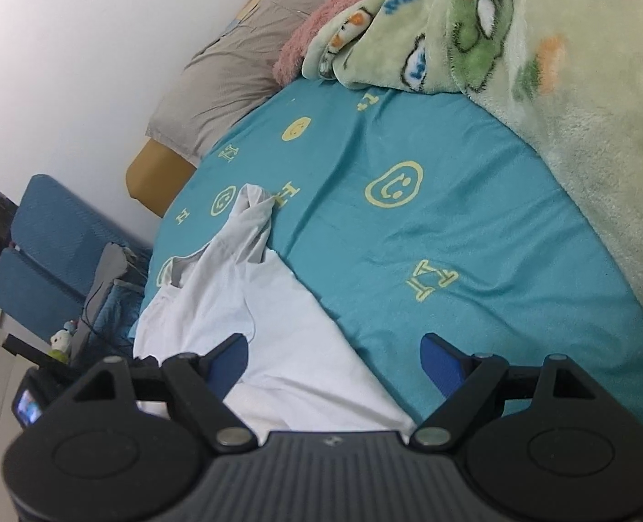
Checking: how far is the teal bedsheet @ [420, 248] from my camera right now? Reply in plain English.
I'd say 29 centimetres.
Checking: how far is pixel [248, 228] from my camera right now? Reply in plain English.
I'd say 45 centimetres.
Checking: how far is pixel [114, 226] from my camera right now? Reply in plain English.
I'd say 120 centimetres.
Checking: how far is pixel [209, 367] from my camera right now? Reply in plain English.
I'd say 10 centimetres.
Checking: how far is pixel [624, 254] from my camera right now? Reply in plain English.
I'd say 14 centimetres.
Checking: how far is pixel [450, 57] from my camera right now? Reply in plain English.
I'd say 32 centimetres.
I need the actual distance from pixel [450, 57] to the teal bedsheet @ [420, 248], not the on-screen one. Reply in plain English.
It's about 23 centimetres.
